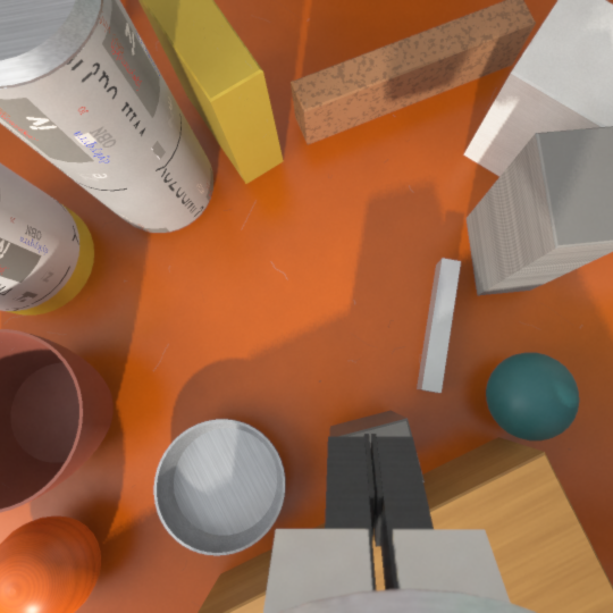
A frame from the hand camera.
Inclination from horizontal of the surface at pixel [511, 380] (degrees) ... 50
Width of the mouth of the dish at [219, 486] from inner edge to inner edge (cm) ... 5.6
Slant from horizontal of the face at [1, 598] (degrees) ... 15
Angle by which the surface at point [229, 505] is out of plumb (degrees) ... 90
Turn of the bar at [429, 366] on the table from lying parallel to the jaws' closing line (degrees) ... 80
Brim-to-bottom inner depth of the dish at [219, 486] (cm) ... 1.2
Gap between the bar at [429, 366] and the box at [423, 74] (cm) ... 8.6
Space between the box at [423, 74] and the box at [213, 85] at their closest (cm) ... 1.6
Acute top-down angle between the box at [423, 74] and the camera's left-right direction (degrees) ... 23
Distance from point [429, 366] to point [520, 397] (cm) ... 4.3
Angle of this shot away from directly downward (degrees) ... 9
